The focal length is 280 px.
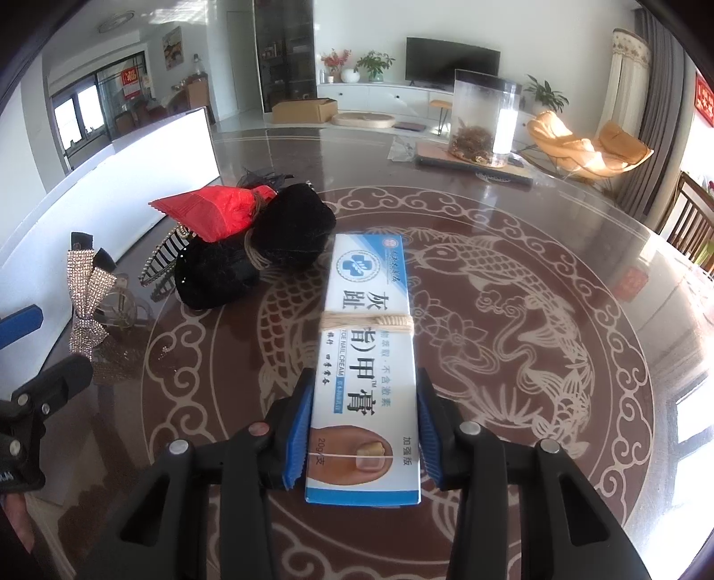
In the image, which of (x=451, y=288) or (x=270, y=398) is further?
(x=451, y=288)

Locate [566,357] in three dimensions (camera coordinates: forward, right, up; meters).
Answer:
(0.134, 0.127, -0.032)

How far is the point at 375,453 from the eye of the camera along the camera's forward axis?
87mm

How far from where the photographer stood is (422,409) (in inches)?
3.65

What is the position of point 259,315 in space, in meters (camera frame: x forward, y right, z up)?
(0.158, -0.062, -0.005)

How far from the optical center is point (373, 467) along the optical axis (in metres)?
0.084

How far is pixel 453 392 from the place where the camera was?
0.415ft

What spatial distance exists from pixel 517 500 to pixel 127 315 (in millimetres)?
275

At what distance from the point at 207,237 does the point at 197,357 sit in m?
0.071

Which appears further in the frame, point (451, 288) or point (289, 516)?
point (451, 288)

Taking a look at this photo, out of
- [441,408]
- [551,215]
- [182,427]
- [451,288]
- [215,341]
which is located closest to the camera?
[441,408]

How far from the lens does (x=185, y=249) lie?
151mm

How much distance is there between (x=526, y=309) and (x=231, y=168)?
0.388 meters

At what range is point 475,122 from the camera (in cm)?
25.9

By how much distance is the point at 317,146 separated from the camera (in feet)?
1.165

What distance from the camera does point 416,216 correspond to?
0.223m

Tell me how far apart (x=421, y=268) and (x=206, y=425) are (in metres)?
0.162
